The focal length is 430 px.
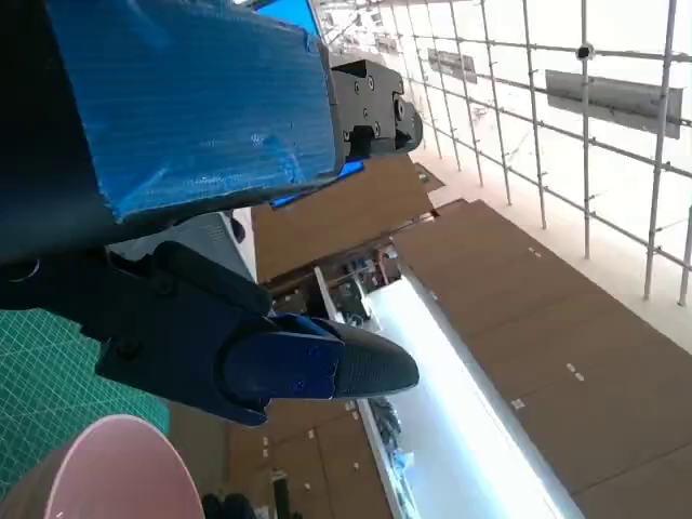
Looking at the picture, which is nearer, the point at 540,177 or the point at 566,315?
the point at 566,315

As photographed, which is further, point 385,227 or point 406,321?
point 385,227

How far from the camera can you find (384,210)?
452.4 centimetres

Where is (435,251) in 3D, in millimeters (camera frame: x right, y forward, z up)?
(728, 3421, 86)

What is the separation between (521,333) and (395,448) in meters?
0.98

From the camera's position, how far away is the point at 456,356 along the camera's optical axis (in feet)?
8.79

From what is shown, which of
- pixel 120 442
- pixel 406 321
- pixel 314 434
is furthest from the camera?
pixel 406 321

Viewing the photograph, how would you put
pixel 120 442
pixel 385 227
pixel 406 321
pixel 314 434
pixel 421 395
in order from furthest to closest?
pixel 385 227, pixel 406 321, pixel 421 395, pixel 314 434, pixel 120 442

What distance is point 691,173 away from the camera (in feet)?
7.86

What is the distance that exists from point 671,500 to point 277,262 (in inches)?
138.71

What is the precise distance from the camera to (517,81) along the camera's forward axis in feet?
11.71

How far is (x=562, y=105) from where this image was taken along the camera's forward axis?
3.12 metres

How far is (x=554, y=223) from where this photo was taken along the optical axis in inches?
148.40

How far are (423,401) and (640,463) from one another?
3.942ft

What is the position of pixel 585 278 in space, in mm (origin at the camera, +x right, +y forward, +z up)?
(1486, 2601, -101)

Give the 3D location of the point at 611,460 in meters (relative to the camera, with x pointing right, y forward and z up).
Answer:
(1.090, 1.716, -0.810)

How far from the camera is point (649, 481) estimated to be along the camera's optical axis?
1.61 m

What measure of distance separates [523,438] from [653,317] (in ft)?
4.68

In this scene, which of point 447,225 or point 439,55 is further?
point 439,55

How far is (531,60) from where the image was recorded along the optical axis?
3.27 meters

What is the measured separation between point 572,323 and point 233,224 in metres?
1.98

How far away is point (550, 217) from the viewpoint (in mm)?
3801

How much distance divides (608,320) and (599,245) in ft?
4.17
